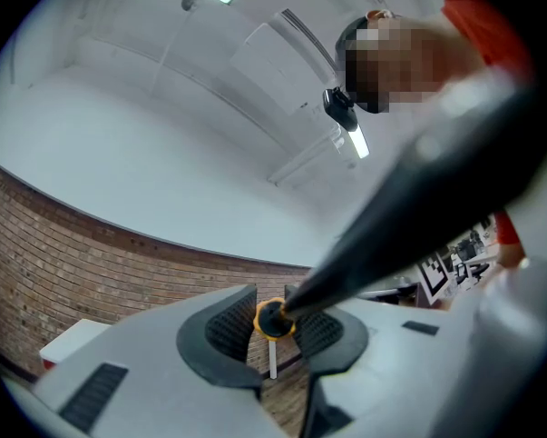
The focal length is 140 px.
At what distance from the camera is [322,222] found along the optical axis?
11.258ft

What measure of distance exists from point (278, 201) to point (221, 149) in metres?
1.223

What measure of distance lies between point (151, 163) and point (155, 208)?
0.469m

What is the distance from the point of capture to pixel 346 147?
82.14 inches

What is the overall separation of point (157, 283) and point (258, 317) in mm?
1250

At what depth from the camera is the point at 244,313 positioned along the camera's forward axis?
8.2cm

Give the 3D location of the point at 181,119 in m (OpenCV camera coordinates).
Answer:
(-1.195, -1.313, 1.365)

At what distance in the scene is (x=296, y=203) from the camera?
2.838m

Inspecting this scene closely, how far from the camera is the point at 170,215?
990 millimetres

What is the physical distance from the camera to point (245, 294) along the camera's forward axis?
0.277 ft

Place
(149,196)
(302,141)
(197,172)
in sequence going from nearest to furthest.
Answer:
(149,196) → (197,172) → (302,141)

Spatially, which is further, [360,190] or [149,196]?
[360,190]

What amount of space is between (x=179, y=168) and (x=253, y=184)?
1.049 m

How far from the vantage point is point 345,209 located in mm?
3122

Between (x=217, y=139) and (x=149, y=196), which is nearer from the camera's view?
(x=149, y=196)

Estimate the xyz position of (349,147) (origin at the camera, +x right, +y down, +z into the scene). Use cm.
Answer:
(134.0, -124.8, 208.9)

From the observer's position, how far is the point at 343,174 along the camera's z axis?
2673mm

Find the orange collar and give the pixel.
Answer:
[271,317]
